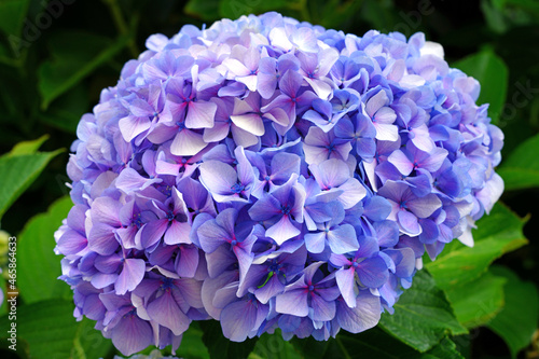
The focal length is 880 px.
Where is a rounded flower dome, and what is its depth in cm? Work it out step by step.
Position in the image: (270, 181)
Endpoints: (56, 239), (486, 120)
Size in the image = √((486 − 56)² + (239 − 120)²) = 446 px
Actual size ≈ 17.5 cm
Distance = focal length × actual size ÷ size in the image = 880 × 17.5 ÷ 446 = 34.5 cm
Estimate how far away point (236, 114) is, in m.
0.347
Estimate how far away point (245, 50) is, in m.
0.356
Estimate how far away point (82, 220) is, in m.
0.352
